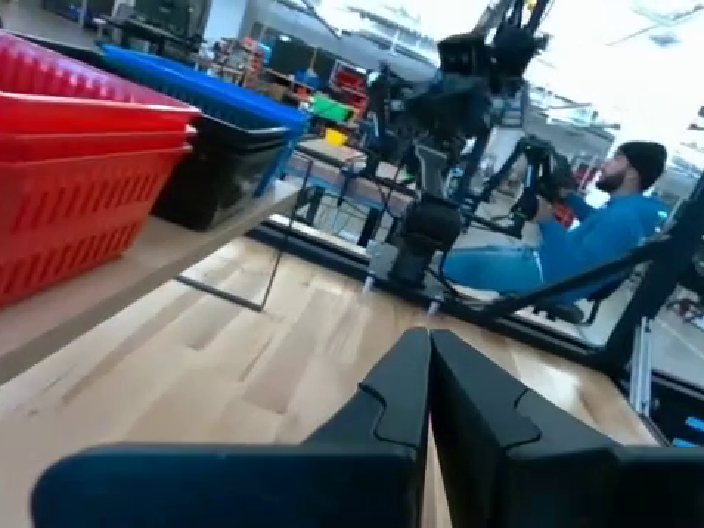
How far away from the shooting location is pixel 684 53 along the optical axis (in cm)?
343.1

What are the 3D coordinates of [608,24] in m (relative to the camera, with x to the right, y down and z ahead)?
(2.038, -1.906, 3.617)

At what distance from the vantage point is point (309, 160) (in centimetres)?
183.6

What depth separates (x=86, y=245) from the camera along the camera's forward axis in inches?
7.54

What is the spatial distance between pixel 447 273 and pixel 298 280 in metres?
0.339

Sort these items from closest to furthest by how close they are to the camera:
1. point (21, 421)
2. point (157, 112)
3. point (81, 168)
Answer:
point (81, 168) < point (157, 112) < point (21, 421)

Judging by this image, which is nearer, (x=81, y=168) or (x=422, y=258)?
(x=81, y=168)

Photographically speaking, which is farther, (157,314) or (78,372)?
(157,314)

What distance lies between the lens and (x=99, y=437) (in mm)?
321

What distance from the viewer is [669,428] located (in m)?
0.776

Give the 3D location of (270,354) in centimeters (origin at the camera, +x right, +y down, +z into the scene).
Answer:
(-7.8, 8.9, 47.7)

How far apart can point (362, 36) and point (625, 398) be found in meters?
3.543

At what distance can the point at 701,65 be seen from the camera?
3.401 meters

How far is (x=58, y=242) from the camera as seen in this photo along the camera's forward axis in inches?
6.73

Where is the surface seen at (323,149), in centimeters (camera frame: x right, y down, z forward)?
(-11.6, -49.3, 208.3)

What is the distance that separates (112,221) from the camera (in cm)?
20.0

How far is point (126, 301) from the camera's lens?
0.701ft

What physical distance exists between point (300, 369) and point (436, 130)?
38.1 centimetres

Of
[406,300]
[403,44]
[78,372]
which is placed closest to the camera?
[78,372]

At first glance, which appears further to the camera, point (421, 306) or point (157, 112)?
point (421, 306)

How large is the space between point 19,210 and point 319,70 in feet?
12.678

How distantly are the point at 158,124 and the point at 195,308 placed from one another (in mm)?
351

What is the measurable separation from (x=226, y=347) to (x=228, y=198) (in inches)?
8.11
